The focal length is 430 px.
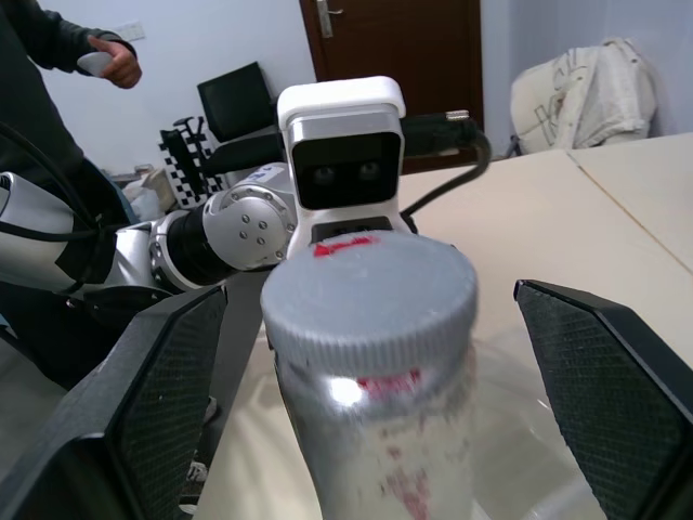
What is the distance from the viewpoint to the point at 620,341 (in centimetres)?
6.7

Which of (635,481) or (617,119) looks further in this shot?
(617,119)

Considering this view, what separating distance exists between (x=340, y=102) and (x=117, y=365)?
0.119 m

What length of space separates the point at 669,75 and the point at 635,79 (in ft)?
0.223

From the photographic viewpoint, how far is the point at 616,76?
1.033m

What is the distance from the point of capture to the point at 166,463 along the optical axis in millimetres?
67

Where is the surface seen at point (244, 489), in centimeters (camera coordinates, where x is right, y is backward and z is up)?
(-6.9, -29.6, -16.0)

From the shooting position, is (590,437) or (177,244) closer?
(590,437)

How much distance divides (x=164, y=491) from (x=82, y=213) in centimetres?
29.0

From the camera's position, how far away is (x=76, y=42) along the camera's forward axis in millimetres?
883

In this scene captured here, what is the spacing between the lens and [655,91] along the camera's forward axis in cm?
101.7

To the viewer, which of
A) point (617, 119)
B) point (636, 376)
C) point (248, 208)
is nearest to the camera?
point (636, 376)

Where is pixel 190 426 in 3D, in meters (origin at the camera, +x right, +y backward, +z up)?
(-0.027, -0.076, -0.030)

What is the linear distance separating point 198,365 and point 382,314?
1.43 inches

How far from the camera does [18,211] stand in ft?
0.849

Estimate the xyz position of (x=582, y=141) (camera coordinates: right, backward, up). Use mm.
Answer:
(620, -1097, 308)

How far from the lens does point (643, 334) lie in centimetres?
6.7

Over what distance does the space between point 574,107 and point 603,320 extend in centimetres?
128.1

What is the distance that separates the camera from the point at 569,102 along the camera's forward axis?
115.8 cm

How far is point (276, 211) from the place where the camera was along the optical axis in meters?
0.263

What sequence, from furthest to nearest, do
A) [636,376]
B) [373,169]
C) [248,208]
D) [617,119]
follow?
[617,119] → [248,208] → [373,169] → [636,376]

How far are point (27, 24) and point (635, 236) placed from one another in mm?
1118

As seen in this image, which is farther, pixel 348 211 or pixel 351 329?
pixel 348 211
